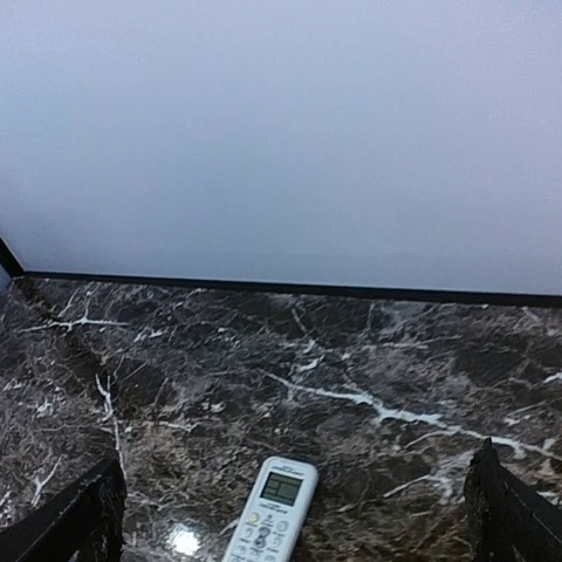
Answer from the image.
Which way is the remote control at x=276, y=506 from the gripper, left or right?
left
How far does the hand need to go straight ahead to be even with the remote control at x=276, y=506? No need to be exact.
0.12 m
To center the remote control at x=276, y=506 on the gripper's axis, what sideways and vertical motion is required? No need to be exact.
left: 0.01 m, then down: 0.20 m
